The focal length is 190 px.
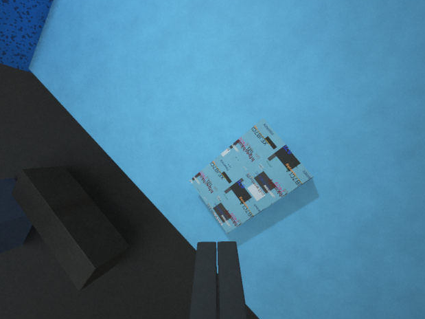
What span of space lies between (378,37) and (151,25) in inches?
18.30

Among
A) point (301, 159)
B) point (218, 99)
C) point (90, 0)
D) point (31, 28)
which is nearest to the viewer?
point (301, 159)

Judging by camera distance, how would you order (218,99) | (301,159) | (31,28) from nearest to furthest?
(301,159), (218,99), (31,28)

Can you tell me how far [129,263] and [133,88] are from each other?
1352mm

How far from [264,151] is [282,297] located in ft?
1.013

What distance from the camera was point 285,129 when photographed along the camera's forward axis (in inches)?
14.37

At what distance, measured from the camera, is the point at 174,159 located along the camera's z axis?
45.9 cm

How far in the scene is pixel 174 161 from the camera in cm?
45.9

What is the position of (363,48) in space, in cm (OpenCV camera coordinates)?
(25.6, -18.8, 31.5)

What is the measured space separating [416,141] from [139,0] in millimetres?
649

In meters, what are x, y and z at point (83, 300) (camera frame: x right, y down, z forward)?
(-1.091, 1.196, 1.573)

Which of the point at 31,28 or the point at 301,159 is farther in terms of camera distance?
the point at 31,28

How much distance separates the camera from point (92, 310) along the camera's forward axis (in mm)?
1541

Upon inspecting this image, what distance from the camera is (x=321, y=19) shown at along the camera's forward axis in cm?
33.4

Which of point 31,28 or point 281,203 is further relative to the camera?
point 31,28

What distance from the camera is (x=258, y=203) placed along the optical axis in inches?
14.15

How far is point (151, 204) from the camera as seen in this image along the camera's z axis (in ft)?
4.129

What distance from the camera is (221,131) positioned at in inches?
16.20

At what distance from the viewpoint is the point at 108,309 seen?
147.3cm

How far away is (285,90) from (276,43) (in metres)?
0.092

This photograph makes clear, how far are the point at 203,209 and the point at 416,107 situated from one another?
1.404 feet

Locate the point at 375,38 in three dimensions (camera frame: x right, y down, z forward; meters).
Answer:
(0.271, -0.201, 0.308)
